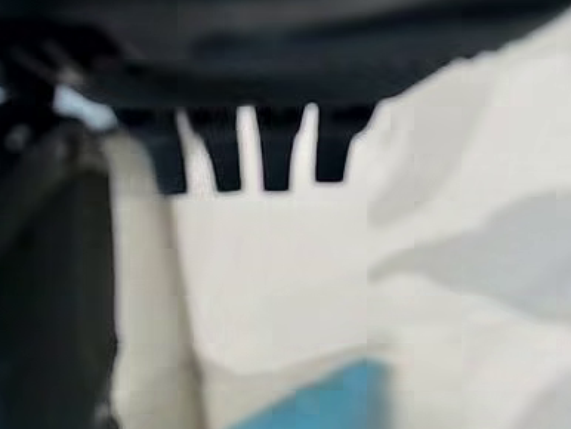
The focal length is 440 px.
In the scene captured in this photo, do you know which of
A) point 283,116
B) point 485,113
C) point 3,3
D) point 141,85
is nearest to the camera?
point 3,3

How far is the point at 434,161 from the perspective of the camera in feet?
0.954

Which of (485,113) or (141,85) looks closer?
(141,85)

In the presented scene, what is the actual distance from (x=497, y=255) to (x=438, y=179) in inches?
2.26

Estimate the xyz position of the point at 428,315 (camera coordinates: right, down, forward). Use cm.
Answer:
(9.3, 6.6, 29.8)

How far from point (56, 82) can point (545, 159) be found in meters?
0.252

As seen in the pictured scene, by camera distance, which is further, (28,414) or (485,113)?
(485,113)

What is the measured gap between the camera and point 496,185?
10.40 inches

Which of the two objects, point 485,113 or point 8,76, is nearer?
point 8,76

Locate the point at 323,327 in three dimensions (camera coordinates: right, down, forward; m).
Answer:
(0.030, 0.090, 0.361)

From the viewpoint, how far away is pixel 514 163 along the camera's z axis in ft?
0.841

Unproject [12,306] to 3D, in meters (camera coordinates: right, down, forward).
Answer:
(-0.038, 0.013, 0.062)

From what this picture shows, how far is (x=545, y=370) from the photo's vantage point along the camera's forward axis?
24.6 centimetres

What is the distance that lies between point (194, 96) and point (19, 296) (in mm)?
40

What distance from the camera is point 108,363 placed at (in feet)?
0.300

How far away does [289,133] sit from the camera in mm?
114

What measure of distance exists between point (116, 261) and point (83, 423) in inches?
1.22

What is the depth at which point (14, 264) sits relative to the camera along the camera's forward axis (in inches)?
2.39

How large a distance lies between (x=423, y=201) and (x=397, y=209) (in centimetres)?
2.0

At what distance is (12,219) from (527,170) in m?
0.259

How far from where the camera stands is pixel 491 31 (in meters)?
0.060

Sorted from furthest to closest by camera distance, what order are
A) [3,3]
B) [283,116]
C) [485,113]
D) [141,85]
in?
[485,113] → [283,116] → [141,85] → [3,3]

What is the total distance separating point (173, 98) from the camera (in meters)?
0.075
